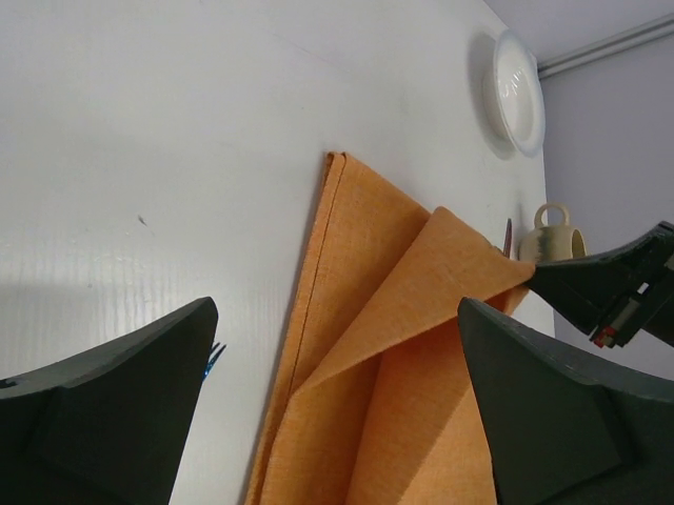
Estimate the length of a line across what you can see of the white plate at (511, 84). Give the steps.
True span: about 18.9 cm
Opposite edges: (501, 33), (523, 153)
Span in the image = sqrt((523 - 501)^2 + (153 - 33)^2) = 122 px
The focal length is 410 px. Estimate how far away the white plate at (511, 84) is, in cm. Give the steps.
Distance from the camera = focal length * true span / span in the image = 410 * 18.9 / 122 = 63.5 cm
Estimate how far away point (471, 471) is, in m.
0.526
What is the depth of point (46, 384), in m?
0.073
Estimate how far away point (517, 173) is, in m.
0.734
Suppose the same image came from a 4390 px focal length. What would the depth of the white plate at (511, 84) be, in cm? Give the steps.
Distance from the camera = focal length * true span / span in the image = 4390 * 18.9 / 122 = 680.1 cm
